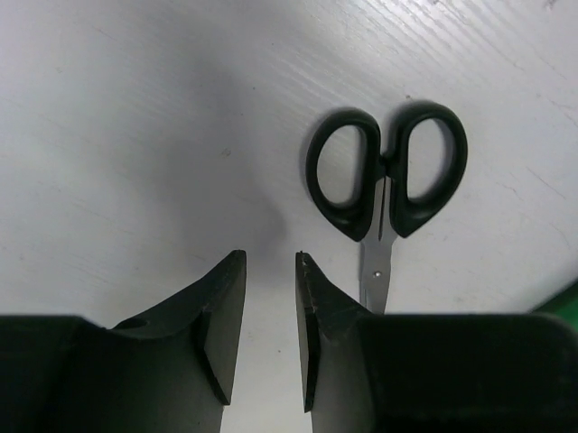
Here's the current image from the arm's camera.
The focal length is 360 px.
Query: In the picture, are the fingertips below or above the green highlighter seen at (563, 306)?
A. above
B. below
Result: A. above
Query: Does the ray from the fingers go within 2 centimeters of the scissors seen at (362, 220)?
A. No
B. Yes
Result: A. No
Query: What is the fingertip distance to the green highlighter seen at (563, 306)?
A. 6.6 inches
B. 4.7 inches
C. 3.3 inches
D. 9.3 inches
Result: A. 6.6 inches
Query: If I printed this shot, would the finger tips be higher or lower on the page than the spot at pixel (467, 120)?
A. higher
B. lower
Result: B. lower
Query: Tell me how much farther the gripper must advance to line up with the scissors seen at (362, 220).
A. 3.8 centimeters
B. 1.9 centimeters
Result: B. 1.9 centimeters
